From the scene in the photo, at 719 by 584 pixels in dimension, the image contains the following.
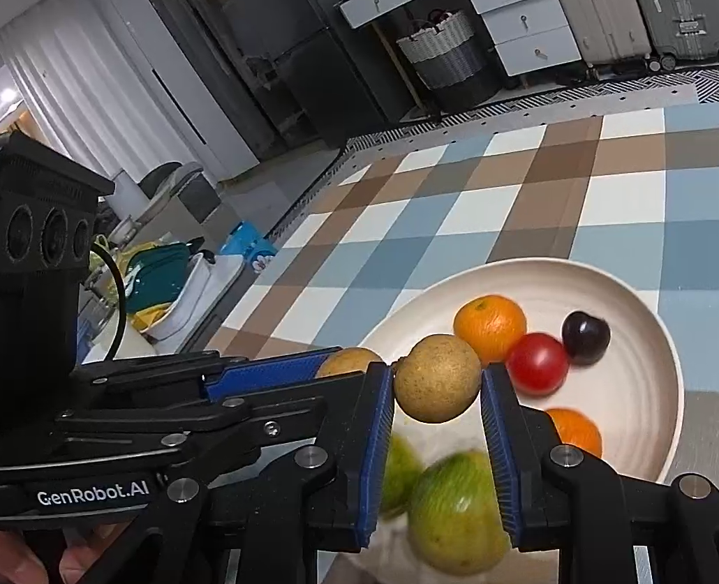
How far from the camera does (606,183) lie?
291mm

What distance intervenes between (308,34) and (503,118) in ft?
3.619

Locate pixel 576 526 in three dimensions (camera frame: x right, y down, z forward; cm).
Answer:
(3.4, 4.0, 5.7)

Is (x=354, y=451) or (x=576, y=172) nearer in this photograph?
(x=354, y=451)

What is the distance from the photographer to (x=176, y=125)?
3.190 m

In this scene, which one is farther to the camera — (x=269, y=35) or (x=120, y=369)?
(x=269, y=35)

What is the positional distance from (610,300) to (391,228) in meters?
0.259

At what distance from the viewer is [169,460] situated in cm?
9.0

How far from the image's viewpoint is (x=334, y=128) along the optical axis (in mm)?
2315

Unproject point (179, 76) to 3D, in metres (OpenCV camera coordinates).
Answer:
(-1.426, -1.569, 2.740)

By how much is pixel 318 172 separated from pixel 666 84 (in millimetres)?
1779

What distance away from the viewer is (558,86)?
4.883 ft

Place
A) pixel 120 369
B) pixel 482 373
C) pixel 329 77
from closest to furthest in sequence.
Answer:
pixel 482 373 < pixel 120 369 < pixel 329 77

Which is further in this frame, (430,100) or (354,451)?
(430,100)

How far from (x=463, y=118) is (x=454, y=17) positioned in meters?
0.468

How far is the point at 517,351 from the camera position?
20.1cm

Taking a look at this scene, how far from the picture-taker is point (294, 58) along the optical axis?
6.692 ft

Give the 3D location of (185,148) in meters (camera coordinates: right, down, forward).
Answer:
(-1.536, -1.188, 3.323)

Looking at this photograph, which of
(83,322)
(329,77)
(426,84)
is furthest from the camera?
(329,77)

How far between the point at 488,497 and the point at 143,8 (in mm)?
3488

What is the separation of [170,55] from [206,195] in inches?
65.15

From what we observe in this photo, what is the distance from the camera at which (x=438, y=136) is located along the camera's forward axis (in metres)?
1.724

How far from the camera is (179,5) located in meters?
2.208
